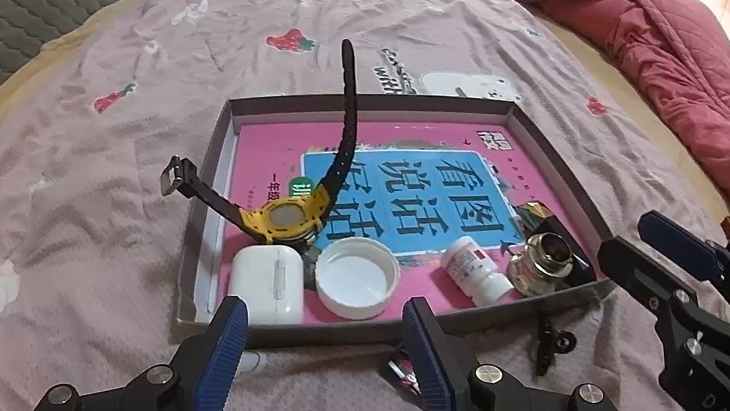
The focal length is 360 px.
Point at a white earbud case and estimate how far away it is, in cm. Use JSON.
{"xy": [269, 285], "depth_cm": 19.6}
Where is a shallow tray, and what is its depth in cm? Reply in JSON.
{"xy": [555, 156], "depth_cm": 28.3}
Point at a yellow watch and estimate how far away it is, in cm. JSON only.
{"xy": [285, 220], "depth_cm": 23.6}
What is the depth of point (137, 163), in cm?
29.4
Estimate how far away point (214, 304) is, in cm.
20.9
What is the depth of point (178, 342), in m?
0.18
